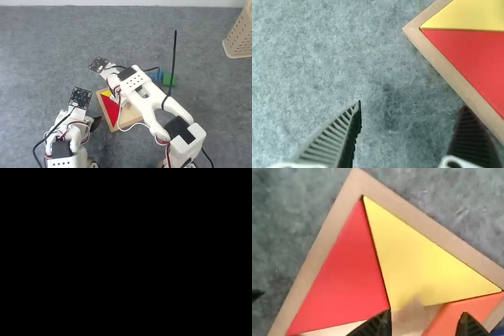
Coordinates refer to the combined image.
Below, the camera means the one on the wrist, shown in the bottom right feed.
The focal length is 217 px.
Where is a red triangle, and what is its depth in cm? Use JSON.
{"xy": [338, 288], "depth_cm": 13.3}
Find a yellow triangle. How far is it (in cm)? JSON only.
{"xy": [419, 263], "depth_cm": 12.8}
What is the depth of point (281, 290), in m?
0.141
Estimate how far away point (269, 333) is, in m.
0.143
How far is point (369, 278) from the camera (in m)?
0.131
